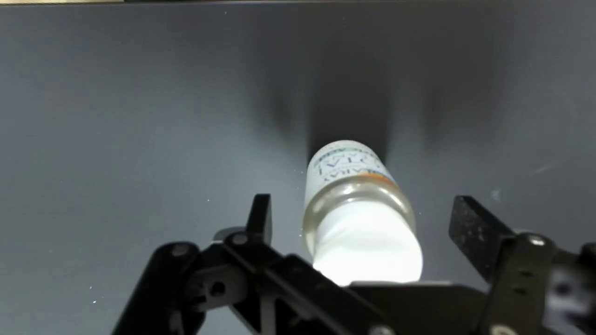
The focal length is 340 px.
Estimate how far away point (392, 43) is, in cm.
20.2
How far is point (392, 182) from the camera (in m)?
0.157
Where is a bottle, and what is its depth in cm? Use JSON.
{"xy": [359, 224], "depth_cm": 13.0}
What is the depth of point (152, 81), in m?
0.214
